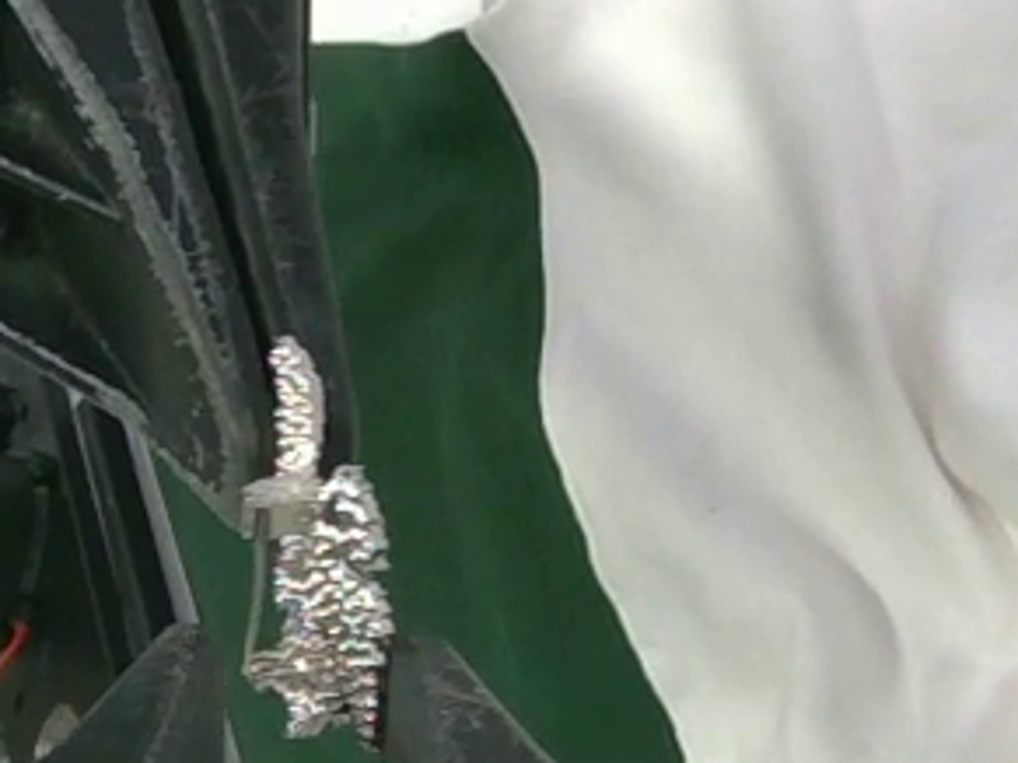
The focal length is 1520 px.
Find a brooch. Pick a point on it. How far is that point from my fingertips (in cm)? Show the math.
Where the fingertips would meet: at (296, 665), depth ≈ 14.9 cm
Brooch: at (327, 565), depth ≈ 14.6 cm
Ahead = object depth - fingertip depth = 14.6 - 14.9 = -0.3 cm
Right of the fingertips ≈ 0.3 cm
Down from the fingertips ≈ -1.0 cm
Distance = √(ahead² + right² + down²) = √((-0.3)² + 0.3² + (-1.0)²) = 1.1 cm
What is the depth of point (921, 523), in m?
0.245
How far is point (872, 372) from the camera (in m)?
0.258
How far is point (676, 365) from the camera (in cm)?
29.4
